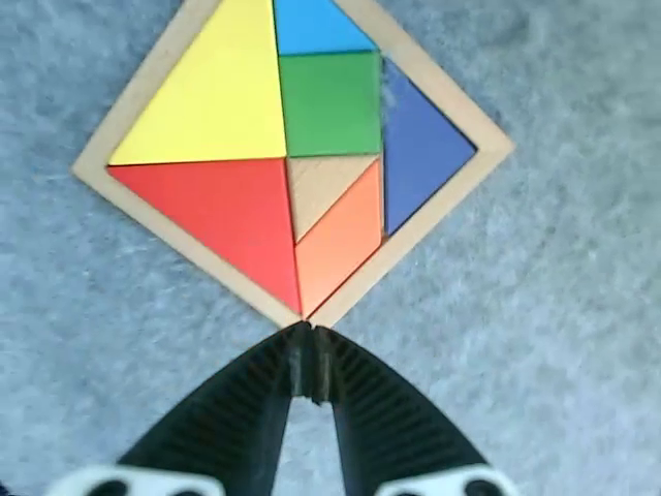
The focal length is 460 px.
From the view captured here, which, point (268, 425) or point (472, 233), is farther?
point (472, 233)

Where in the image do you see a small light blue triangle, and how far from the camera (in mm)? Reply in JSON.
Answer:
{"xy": [310, 26], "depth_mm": 157}

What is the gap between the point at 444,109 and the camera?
0.170 m

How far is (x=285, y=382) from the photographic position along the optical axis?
0.352ft

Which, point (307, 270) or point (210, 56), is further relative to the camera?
point (307, 270)

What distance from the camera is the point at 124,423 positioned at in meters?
0.233

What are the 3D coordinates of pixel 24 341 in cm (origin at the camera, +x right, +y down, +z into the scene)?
(-14.7, 4.3, 21.5)

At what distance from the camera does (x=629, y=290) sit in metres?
0.207

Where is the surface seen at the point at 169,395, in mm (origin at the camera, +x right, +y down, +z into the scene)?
(-84, 71, 227)

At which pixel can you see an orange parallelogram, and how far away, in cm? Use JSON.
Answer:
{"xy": [346, 243], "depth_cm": 18.9}

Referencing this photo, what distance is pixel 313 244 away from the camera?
0.189m

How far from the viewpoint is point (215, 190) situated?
17.9 cm

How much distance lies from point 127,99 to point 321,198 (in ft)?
0.255

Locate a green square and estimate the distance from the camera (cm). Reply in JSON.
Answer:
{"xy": [331, 103], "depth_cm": 16.7}

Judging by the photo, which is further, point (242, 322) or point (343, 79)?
point (242, 322)

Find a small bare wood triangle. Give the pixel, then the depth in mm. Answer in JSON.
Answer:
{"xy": [325, 186], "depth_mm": 179}

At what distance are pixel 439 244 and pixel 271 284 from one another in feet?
0.240

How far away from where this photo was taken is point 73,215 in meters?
0.193

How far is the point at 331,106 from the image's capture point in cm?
16.7

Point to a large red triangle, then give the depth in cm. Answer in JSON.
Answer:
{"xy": [217, 217], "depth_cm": 18.3}

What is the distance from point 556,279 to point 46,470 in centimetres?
27.3

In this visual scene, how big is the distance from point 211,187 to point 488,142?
106mm

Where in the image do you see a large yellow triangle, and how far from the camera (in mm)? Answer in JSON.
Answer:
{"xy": [207, 103], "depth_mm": 167}
